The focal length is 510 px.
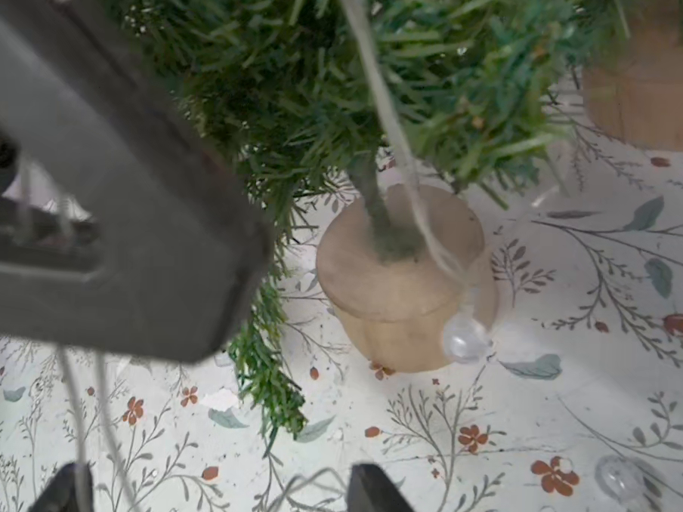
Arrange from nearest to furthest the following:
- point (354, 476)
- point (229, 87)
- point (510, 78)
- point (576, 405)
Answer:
1. point (354, 476)
2. point (510, 78)
3. point (229, 87)
4. point (576, 405)

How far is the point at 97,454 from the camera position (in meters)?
0.34

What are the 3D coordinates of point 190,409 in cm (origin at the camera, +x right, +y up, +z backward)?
(-10.6, -9.8, -34.2)

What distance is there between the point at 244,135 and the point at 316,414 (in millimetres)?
185

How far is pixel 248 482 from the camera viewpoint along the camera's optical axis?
11.94 inches

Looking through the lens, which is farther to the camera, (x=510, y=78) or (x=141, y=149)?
(x=510, y=78)

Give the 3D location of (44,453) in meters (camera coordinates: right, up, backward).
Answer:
(-0.224, -0.140, -0.353)

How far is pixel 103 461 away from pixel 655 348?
0.33m

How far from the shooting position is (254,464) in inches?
12.15

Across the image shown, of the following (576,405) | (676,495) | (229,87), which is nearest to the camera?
(229,87)

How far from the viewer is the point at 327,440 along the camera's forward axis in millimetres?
306

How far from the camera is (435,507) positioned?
0.27 m

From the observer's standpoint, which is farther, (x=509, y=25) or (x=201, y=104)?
(x=201, y=104)

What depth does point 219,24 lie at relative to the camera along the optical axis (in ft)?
0.47

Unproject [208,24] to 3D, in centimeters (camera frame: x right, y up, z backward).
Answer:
(-4.1, 6.7, -14.6)

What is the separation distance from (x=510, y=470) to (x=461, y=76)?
0.20 metres

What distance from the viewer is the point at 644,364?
0.29 meters

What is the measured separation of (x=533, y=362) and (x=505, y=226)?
0.295 ft

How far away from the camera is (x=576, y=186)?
36.3 centimetres

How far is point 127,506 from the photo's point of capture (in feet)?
1.02

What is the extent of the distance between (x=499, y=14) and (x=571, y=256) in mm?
225

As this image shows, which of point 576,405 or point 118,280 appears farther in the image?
point 576,405
